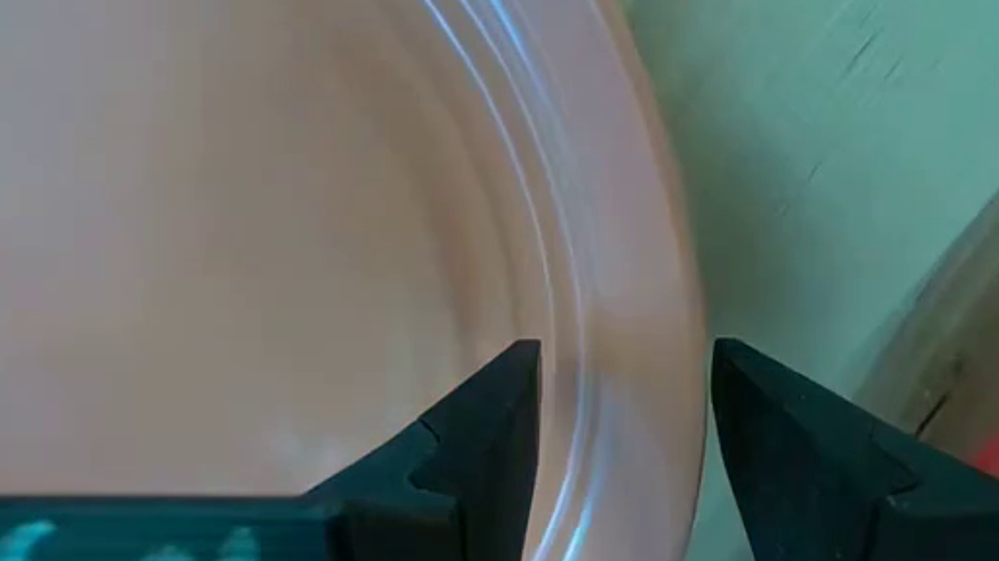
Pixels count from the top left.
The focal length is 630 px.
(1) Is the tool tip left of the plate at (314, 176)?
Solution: no
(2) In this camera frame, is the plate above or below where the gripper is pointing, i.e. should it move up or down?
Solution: up
